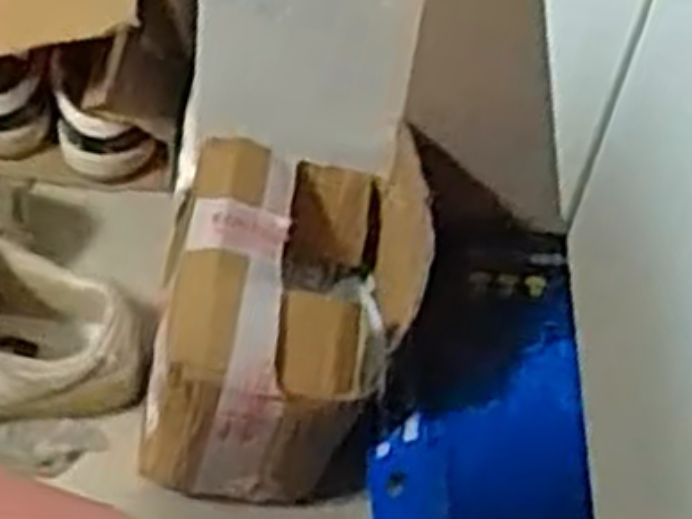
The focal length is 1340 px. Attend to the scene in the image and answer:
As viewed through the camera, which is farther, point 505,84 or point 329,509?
point 329,509

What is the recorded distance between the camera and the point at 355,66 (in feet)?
3.073

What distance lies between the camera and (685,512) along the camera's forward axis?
0.395 m

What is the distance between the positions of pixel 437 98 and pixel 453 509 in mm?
279

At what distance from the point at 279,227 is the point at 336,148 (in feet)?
0.303

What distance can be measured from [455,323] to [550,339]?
7.3cm

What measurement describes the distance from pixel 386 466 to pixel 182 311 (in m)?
0.180

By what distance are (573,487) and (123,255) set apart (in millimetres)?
446

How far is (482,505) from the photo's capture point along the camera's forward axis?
0.894 m

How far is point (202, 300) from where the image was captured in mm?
882

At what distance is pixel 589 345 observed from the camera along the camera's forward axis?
409 millimetres

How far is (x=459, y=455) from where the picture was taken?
91.5 centimetres

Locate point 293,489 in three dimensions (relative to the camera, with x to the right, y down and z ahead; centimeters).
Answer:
(-3.8, 16.5, 95.2)

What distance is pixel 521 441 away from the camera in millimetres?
905

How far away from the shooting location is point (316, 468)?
942 millimetres

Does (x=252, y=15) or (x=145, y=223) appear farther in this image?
(x=145, y=223)

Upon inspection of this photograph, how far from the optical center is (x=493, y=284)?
99.9 centimetres

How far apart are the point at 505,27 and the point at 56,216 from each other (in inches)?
17.67

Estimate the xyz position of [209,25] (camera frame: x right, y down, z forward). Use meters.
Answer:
(-0.097, -0.165, 0.950)

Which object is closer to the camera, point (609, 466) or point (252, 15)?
point (609, 466)

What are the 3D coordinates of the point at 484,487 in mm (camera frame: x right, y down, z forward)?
(93, 154, 900)

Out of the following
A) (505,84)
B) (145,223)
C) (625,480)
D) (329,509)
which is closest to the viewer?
(625,480)

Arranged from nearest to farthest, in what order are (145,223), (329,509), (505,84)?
(505,84), (329,509), (145,223)
